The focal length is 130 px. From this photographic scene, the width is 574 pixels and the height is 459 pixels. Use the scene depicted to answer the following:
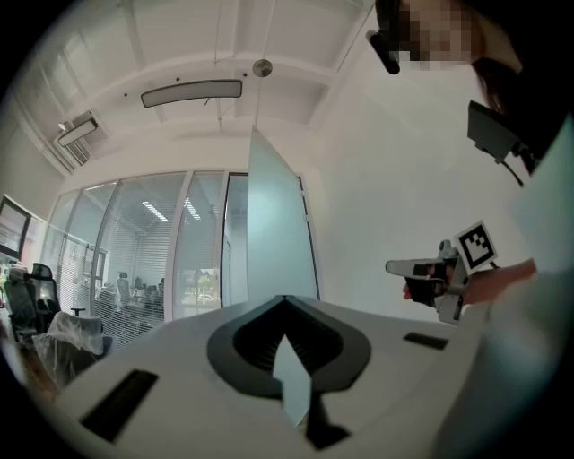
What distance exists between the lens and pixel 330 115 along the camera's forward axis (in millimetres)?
1590

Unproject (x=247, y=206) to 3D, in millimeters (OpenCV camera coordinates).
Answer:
(-199, -115, 673)

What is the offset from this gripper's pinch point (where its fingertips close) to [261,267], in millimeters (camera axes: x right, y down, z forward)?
(-133, 138, 538)

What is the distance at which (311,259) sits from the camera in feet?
4.36

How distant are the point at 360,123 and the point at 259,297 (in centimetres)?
174.6

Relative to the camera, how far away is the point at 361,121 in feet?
3.49

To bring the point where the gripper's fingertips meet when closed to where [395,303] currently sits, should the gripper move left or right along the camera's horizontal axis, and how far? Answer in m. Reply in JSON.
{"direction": "right", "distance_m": 0.720}

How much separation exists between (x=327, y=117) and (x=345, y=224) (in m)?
1.68

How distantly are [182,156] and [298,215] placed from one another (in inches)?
66.73

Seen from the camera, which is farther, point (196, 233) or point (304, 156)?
point (304, 156)

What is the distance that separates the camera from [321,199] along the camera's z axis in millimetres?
1618

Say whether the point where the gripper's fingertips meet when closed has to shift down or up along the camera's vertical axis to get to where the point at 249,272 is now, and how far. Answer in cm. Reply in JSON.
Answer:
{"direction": "down", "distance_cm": 14.0}

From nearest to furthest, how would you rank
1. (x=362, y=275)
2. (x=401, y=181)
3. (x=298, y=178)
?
(x=401, y=181)
(x=362, y=275)
(x=298, y=178)

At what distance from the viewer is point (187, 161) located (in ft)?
4.52

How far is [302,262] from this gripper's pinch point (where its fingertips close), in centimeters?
103.9

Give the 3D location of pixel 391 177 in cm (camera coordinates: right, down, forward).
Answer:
(77.5, -38.6, 82.0)

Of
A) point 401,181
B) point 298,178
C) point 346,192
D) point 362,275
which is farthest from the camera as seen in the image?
point 298,178

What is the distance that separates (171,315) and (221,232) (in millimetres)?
872

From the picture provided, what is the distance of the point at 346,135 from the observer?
4.225 ft

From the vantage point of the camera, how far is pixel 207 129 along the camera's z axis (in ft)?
5.48

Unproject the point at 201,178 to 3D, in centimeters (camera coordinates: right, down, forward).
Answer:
(-98.4, -57.9, 135.6)

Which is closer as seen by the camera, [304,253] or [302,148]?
[304,253]

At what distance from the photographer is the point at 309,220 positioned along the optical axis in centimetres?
146.8

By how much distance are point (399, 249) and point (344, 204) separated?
697mm

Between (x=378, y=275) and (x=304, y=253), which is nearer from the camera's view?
(x=378, y=275)

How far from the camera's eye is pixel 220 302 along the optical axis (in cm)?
98.9

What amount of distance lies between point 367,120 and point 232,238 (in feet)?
5.92
